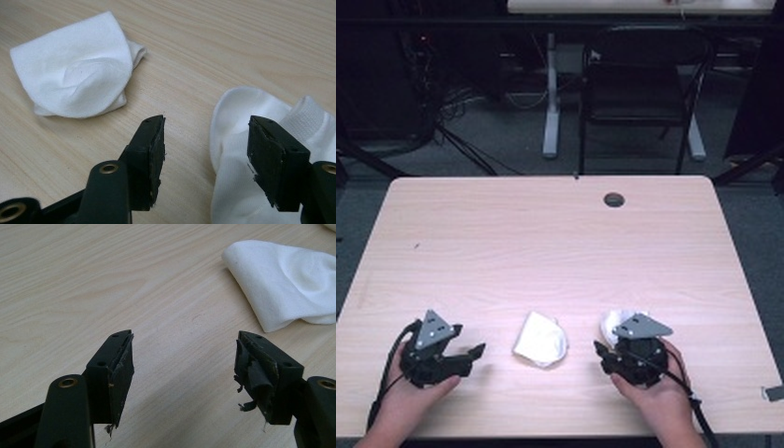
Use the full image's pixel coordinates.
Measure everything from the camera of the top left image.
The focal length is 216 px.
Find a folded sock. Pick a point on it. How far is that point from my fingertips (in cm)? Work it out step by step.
Where the fingertips would meet: at (204, 130), depth ≈ 11.2 cm
Folded sock: at (78, 74), depth ≈ 15.2 cm
Forward = object depth - fingertip depth = 15.2 - 11.2 = 4.0 cm
Right of the fingertips ≈ -8.6 cm
Down from the fingertips ≈ -3.8 cm
Distance = √(forward² + right² + down²) = √(4.0² + (-8.6)² + (-3.8)²) = 10.2 cm
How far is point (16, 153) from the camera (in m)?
0.14
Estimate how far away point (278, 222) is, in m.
0.09
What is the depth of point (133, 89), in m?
0.17
